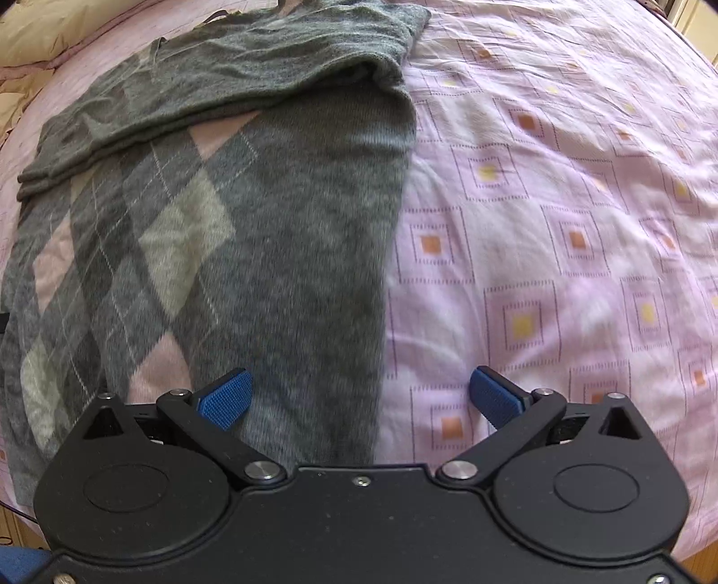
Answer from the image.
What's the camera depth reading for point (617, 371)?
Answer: 135 mm
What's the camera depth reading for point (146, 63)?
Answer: 255 mm
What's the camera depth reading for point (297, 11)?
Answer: 237 mm
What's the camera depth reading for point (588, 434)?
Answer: 60 mm
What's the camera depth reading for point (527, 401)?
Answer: 87 mm
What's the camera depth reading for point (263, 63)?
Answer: 200 mm
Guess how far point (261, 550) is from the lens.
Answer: 37 mm
